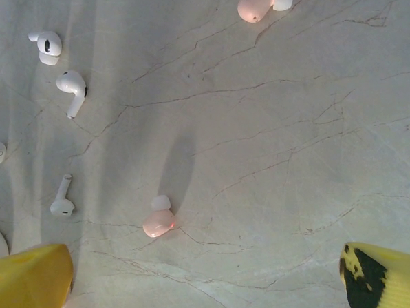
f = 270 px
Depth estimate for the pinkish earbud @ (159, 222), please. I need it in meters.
0.166 meters
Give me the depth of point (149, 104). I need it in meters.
0.173 meters
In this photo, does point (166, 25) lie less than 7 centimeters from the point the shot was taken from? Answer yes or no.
no
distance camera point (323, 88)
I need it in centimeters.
13.5 centimeters
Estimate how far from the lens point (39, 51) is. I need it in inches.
8.0 inches
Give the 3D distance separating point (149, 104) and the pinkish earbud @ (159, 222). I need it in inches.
2.9 inches
